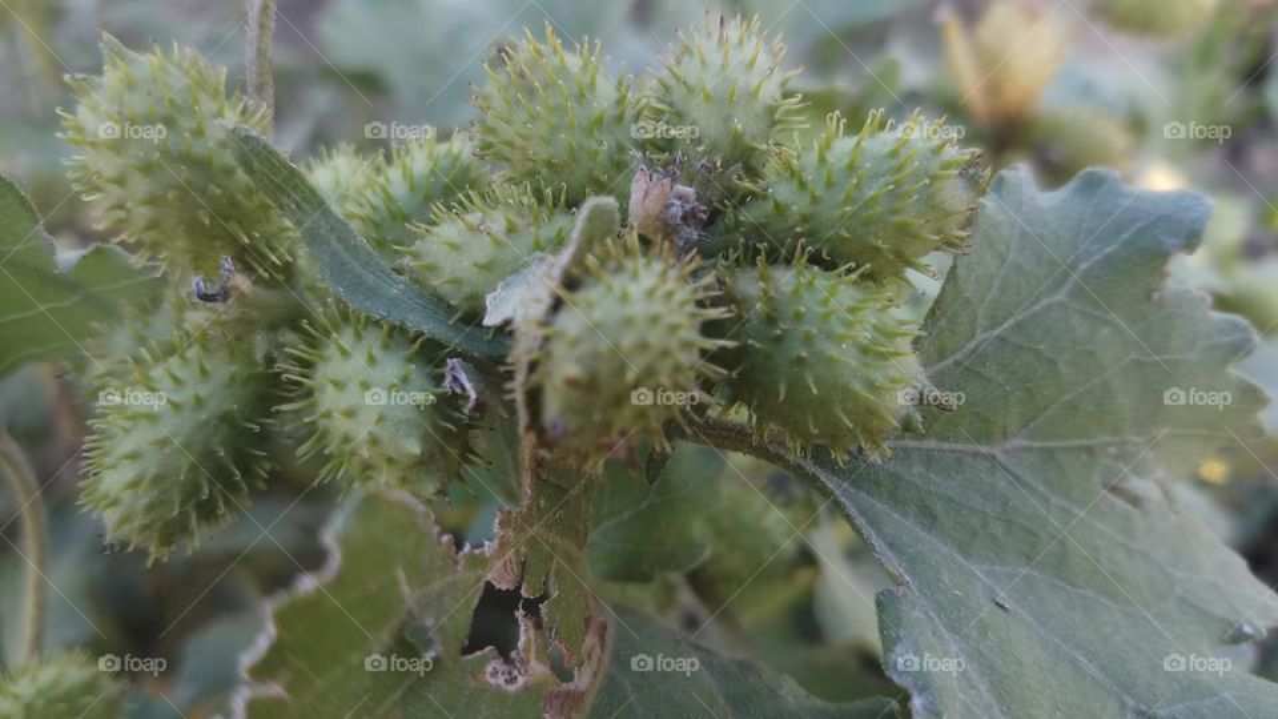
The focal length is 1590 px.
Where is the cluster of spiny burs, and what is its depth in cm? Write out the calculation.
Pixel: (477, 211)
Edge pixels: (104, 337), (969, 217)
Span in the image = √((969 - 104)² + (337 - 217)²) = 873 px
True span ≈ 7.4 cm
Distance = focal length · true span / span in the image = 1590 · 7.4 / 873 = 13.5 cm
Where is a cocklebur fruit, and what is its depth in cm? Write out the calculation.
Pixel: (867, 196)
Edge pixels: (731, 217), (981, 180)
Span in the image = √((981 - 731)² + (217 - 180)²) = 253 px
True span ≈ 2.1 cm
Distance = focal length · true span / span in the image = 1590 · 2.1 / 253 = 13.2 cm
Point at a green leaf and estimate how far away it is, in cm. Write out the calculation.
Pixel: (352, 253)
Edge pixels: (232, 144), (503, 357)
Span in the image = √((503 - 232)² + (357 - 144)²) = 345 px
True span ≈ 2.8 cm
Distance = focal length · true span / span in the image = 1590 · 2.8 / 345 = 12.9 cm
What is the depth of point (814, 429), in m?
0.126
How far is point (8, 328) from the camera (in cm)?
15.3
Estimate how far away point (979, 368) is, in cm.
15.2
